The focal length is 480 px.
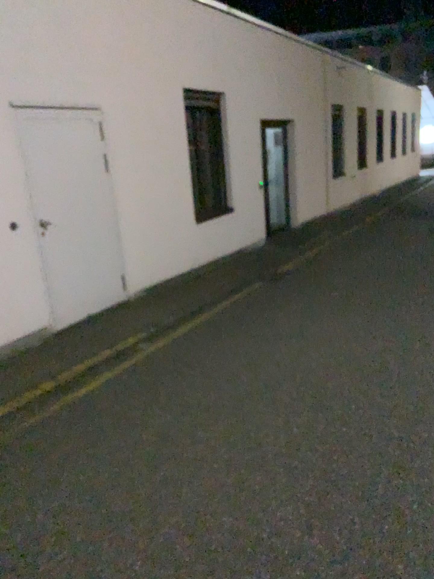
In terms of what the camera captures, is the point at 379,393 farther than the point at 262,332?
No

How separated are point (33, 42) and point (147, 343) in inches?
111

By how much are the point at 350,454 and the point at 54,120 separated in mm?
3810

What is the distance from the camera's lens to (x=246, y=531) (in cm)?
203

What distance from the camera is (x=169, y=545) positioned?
78.8 inches

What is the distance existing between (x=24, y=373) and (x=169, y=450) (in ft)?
5.65

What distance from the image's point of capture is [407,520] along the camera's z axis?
2023 millimetres

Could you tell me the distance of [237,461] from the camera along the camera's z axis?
251 centimetres

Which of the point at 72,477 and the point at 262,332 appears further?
the point at 262,332

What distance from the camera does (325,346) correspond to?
12.7 feet

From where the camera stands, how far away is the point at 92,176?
4984mm

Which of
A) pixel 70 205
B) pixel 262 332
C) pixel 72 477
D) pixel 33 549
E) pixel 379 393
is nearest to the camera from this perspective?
pixel 33 549

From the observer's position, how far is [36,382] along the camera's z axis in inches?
145

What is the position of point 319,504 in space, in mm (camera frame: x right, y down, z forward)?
(457, 984, 2156)

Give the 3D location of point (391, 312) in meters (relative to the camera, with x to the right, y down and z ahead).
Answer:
(1.62, 0.27, 4.48)

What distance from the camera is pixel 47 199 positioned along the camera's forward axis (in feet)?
14.7

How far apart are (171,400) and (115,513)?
3.55 ft

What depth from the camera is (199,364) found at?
3803mm

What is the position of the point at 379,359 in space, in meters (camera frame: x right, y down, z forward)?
(1.20, 0.56, 3.55)

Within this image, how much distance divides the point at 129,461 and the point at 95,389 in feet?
3.35

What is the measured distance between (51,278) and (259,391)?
2398 millimetres

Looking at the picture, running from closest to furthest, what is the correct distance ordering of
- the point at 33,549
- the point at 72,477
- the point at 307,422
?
the point at 33,549
the point at 72,477
the point at 307,422

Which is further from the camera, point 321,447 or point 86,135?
point 86,135
